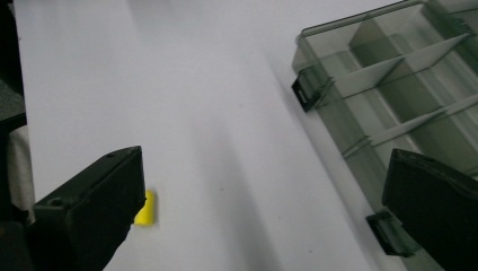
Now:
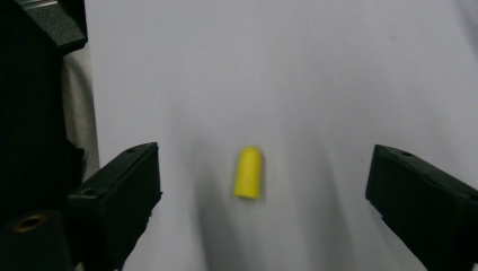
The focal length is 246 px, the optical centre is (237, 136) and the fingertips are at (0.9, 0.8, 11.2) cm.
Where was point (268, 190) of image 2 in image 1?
[161, 218]
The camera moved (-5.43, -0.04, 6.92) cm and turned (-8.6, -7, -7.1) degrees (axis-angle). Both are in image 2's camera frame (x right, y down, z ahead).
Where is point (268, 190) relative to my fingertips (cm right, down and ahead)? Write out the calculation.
In image 1: (161, 218)
Lens distortion: small
With the camera's turn undone = (161, 218) rotated by (8.6, 7, 7.1) degrees = (188, 169)
Disparity in x = 188 - 268 = -80 px
Pixels from centre = 188 - 237 = -49 px
Depth = (focal length · move right - pixels from centre · move ahead) / disparity = (246 · (-5.43) - (-49) · 6.92) / (-80) = (-1335.78 - (-339.08)) / (-80) = -996.7 / (-80) = 12.5 cm
Right of the camera = (x - centre x) · depth / focal length = (268 - 237) · 12.5 / 246 = 1.6 cm
Down from the camera = (y - centre y) · depth / focal length = (190 - 136) · 12.5 / 246 = 2.7 cm
From the fingertips = (right, down, depth) - fingertips = (1.6, 2.7, 12.5) - (0.9, 0.8, 11.2) = (0.7, 1.9, 1.3) cm
Between the fingers? no
